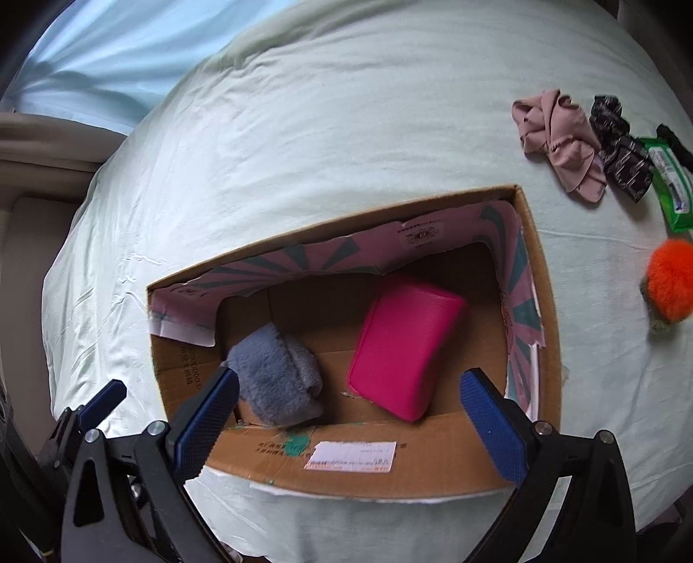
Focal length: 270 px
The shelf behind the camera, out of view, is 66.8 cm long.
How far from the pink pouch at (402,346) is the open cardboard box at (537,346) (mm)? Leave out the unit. 89
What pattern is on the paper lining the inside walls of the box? It has teal stripes fanning out over a pink background.
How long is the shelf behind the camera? 66.8 cm
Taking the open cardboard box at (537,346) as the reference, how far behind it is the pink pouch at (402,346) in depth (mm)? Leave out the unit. 63
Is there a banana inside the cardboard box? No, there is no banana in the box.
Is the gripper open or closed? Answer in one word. Open
